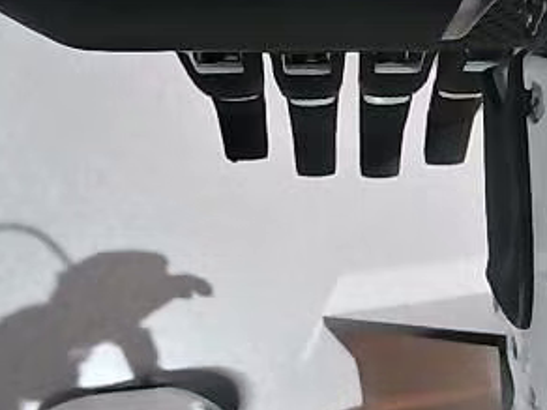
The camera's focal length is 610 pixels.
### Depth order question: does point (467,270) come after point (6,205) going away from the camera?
yes

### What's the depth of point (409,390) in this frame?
68.9 cm

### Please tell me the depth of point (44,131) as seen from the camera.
66.5 cm

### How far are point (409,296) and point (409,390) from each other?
10.8 cm

